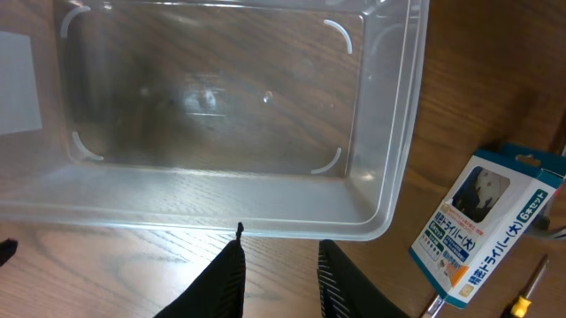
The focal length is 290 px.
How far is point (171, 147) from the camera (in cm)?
29.3
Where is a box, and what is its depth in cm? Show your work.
Pixel: (509, 180)
Edge pixels: (430, 280), (533, 149)
Apparent size = sqrt((533 - 430)**2 + (280 - 149)**2) = 167 px
True size ~ 14.8 cm
Distance from the camera = focal length * true size / apparent size = 290 * 14.8 / 167 = 25.7 cm
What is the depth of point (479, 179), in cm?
26.4
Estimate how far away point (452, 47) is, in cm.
26.5
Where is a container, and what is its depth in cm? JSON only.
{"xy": [205, 115], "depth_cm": 28.4}
